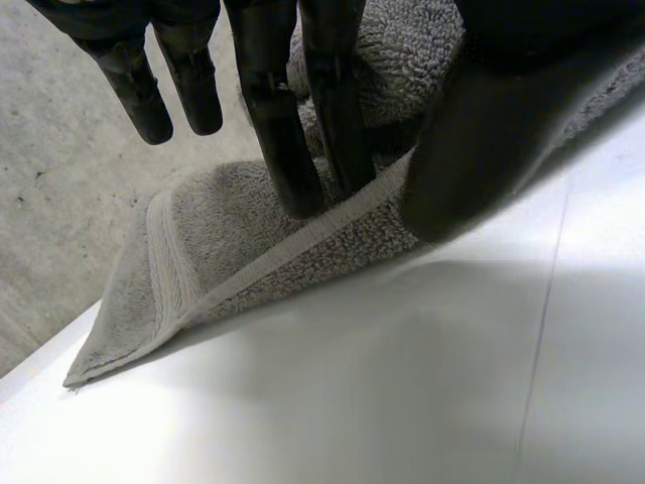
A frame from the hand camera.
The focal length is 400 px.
- What's the depth to the surface at <25, 145>? Tell me briefly.
- About 48.8 cm.
- From the camera, how far is the surface at <78, 272>? Tell me briefly.
- Its depth is about 50.6 cm.
- the depth at the surface at <54, 228>? Tell me briefly.
- Close to 49.6 cm.
- How much distance separates the camera from the surface at <109, 229>? Tell me briefly.
- Roughly 54.2 cm from the viewpoint.
